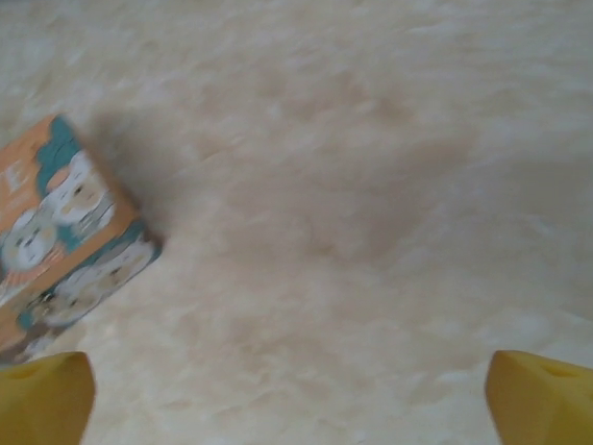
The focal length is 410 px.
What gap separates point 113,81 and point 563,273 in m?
0.44

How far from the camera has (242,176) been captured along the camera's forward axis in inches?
13.63

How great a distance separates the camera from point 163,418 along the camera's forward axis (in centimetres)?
28.0

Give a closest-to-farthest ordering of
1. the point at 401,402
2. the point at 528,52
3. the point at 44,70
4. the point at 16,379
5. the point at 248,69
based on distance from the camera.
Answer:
the point at 16,379
the point at 401,402
the point at 528,52
the point at 248,69
the point at 44,70

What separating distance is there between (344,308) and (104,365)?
18.5 centimetres

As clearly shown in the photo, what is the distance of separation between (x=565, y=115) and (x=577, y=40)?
2.97 inches

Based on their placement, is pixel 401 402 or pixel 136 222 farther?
pixel 136 222

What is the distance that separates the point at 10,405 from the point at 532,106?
1.177ft

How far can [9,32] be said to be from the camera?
0.51 meters

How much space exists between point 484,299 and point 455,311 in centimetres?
2.0

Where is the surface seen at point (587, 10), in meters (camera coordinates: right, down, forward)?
(0.241, -0.175, 0.340)

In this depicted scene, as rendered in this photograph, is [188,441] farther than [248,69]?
No

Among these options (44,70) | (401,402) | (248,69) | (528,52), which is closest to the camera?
(401,402)

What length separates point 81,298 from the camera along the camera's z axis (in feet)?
1.01

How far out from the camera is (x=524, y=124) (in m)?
0.31

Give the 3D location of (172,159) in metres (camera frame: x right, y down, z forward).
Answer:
(-0.113, -0.057, 0.370)

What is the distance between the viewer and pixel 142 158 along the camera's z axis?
37.8cm

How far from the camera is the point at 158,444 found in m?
0.27

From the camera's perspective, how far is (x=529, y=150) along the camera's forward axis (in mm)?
302

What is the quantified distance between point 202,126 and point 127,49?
0.16m

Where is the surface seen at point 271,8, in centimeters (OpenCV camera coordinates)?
(-2.6, -22.3, 42.2)

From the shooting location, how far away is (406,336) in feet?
0.88
